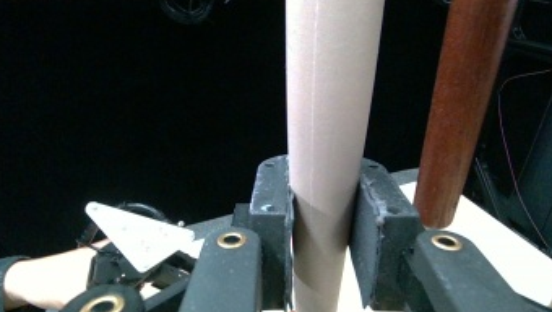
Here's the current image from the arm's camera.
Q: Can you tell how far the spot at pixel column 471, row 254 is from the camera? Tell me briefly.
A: Depth: 2.5 inches.
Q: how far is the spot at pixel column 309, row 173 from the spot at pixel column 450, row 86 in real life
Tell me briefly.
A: Looks like 2.7 inches.
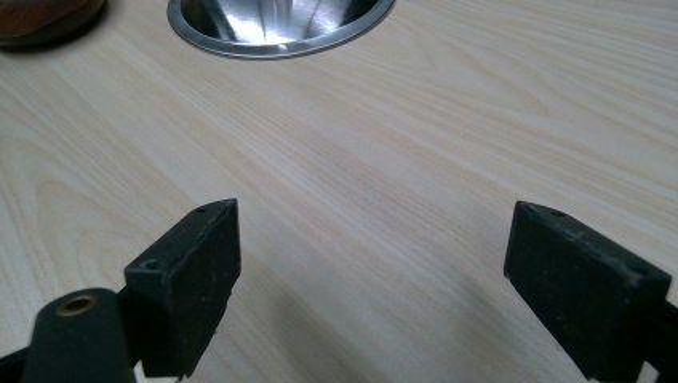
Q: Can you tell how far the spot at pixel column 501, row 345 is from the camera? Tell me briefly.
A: Depth: 4.0 inches.
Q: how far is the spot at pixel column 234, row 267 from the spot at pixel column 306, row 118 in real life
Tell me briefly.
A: Looks like 3.7 inches.
